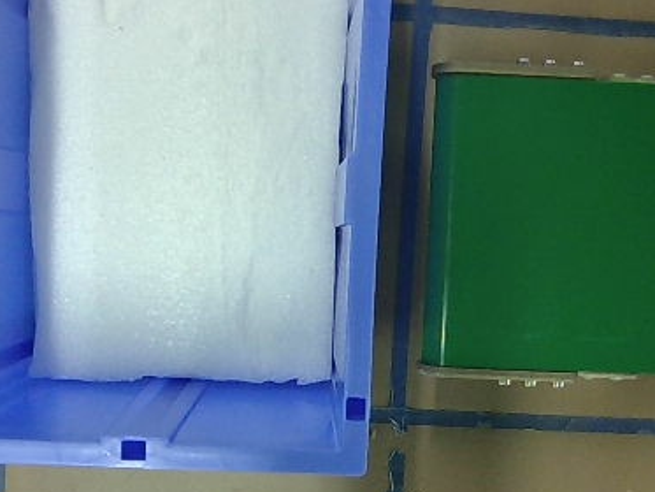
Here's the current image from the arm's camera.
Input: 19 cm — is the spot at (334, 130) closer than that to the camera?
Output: no
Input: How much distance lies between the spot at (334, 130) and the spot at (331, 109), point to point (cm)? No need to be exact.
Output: A straight line from the spot at (334, 130) to the spot at (331, 109) would be 1 cm long.
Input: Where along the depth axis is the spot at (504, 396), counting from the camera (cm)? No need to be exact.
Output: The spot at (504, 396) appears at a camera distance of 49 cm.
